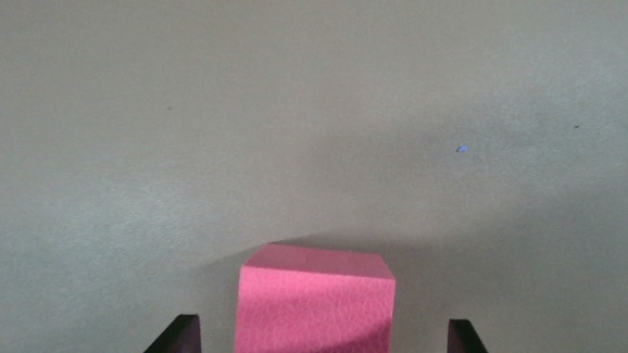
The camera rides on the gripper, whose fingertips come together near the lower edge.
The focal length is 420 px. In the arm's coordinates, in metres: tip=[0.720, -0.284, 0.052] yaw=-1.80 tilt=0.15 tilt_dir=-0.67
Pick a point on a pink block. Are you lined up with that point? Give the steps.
Pink block: at (315, 310)
Going straight down, the gripper lands at: (324, 340)
Gap right in the picture ≈ -0.003 m
Gap up in the picture ≈ 0.013 m
Picture right, in the arm's axes = (cos(yaw), sin(yaw)) = (cos(-1.80), sin(-1.80)) = (-0.227, -0.974)
Picture up, in the arm's axes = (-sin(yaw), cos(yaw)) = (0.974, -0.227)
Move = gap right × picture right + gap up × picture up = -0.003 × (-0.227, -0.974) + 0.013 × (0.974, -0.227) = (0.013, 0.000) m
Goal = tip + move = (0.720, -0.284) + (0.013, 0.000) = (0.733, -0.284) m
Distance to move = √(0.013² + 0.000²) = 0.013 m
Lined up (within 0.02 m)? 0.013 < 0.02, so yes
